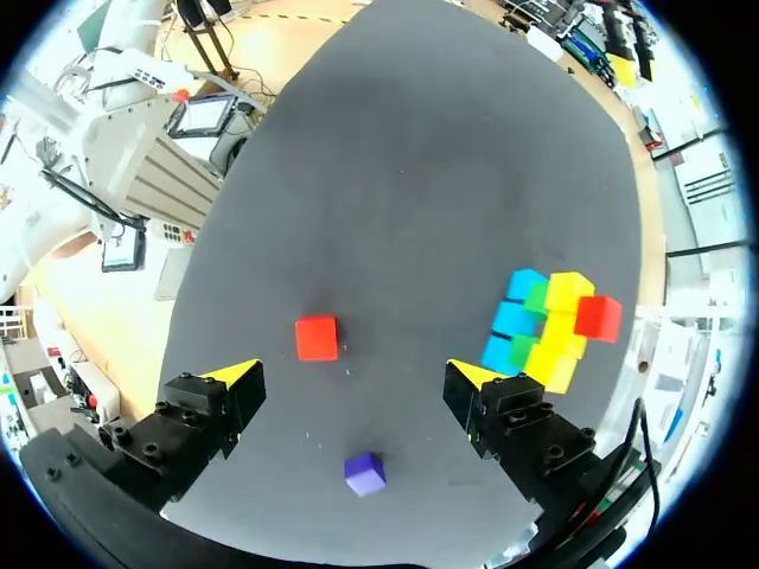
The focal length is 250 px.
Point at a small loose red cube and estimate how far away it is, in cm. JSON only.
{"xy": [314, 337], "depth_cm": 17.9}
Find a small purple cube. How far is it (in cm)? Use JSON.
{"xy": [364, 472], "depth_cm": 17.7}
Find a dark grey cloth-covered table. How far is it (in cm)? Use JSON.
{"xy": [391, 179], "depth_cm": 22.1}
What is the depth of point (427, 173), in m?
0.22
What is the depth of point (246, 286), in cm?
20.8
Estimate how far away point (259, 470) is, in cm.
19.7
